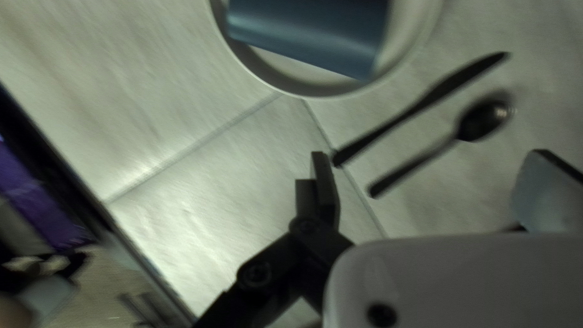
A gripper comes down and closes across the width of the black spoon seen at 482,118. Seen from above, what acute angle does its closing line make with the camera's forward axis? 43°.
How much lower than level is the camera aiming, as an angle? 72°.
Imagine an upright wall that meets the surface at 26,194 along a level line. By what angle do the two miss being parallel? 63°.
